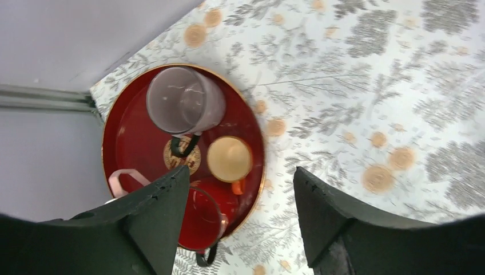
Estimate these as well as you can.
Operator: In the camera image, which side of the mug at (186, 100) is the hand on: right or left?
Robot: Right
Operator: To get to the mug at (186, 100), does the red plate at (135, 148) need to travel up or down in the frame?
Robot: Up
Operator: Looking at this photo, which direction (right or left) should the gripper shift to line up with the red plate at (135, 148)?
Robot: Left
